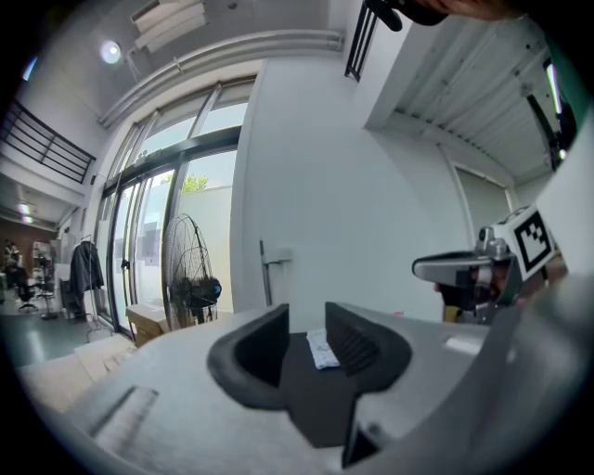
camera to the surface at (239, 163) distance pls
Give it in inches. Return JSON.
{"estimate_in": 38.7}
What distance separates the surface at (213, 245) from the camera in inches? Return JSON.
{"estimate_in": 47.6}
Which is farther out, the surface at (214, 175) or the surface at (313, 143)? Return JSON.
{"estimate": "surface at (214, 175)"}
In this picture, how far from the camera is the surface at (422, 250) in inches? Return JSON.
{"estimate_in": 36.0}
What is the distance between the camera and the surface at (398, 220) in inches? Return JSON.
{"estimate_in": 37.3}
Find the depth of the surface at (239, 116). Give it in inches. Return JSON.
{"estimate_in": 58.3}
